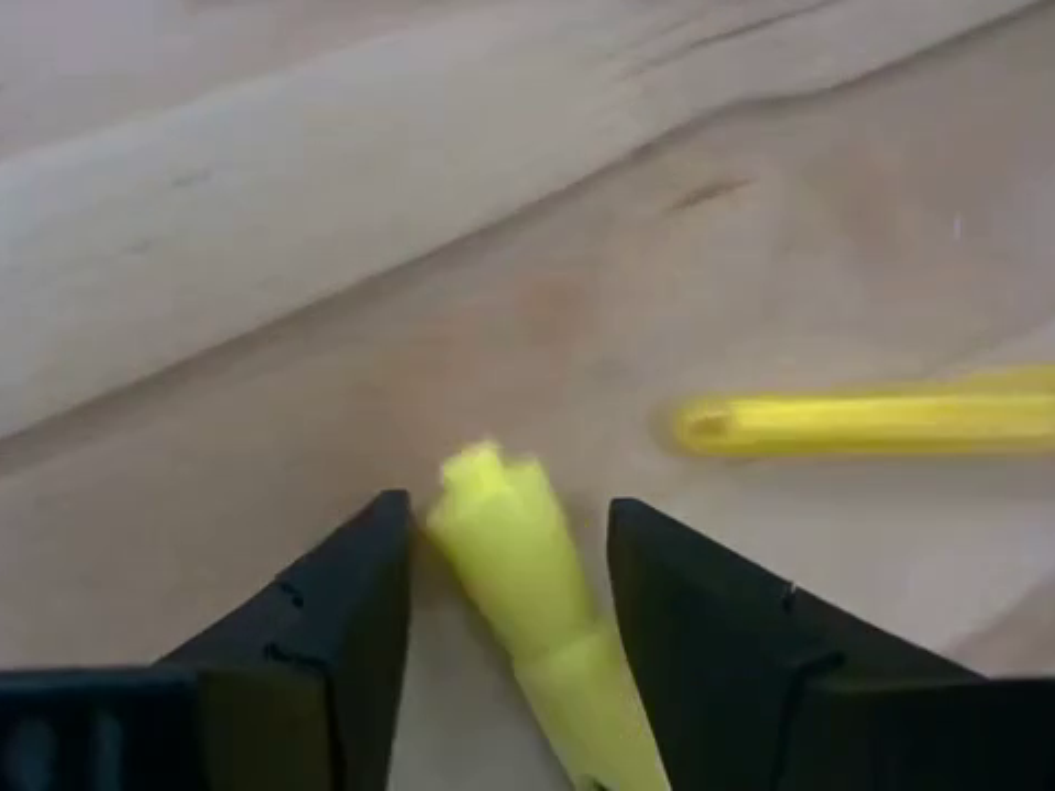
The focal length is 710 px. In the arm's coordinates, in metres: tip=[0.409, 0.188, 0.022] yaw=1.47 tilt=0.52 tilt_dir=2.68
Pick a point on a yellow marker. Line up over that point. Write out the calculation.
Yellow marker: pixel (1038, 407)
Where the gripper would land: (516, 526)
Gap right in the picture ≈ 0.087 m
Gap up in the picture ≈ 0.018 m
Picture right, in the arm's axes = (cos(yaw), sin(yaw)) = (cos(1.47), sin(1.47)) = (0.101, 0.995)
Picture up, in the arm's axes = (-sin(yaw), cos(yaw)) = (-0.995, 0.101)
Move = gap right · picture right + gap up · picture up = 0.087 · (0.101, 0.995) + 0.018 · (-0.995, 0.101) = (-0.009, 0.088) m
New position = tip + move = (0.409, 0.188) + (-0.009, 0.088) = (0.400, 0.276) m
Distance to move = √((-0.009)² + 0.088²) = 0.088 m
Lined up already (within 0.02 m)? 0.088 ≥ 0.02, so no
